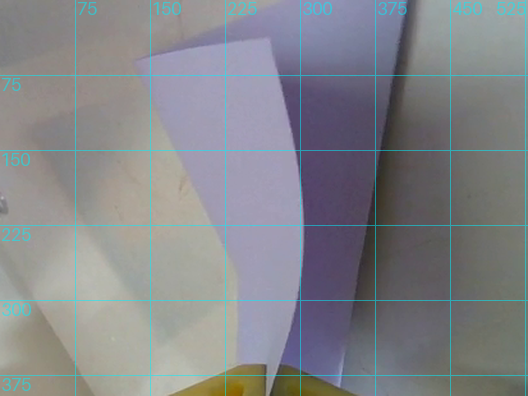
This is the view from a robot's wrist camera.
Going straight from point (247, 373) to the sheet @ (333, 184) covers 1.4 in.
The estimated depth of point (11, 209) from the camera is 18.9 in.
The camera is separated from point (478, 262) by 3.6 in.
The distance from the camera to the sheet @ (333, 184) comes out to 3.6 in.
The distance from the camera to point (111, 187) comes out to 8.8 in.
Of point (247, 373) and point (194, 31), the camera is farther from point (194, 31).
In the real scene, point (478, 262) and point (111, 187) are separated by 6.7 in, point to point.
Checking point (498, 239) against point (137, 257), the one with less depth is point (498, 239).
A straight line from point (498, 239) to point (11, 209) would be 19.1 in long.
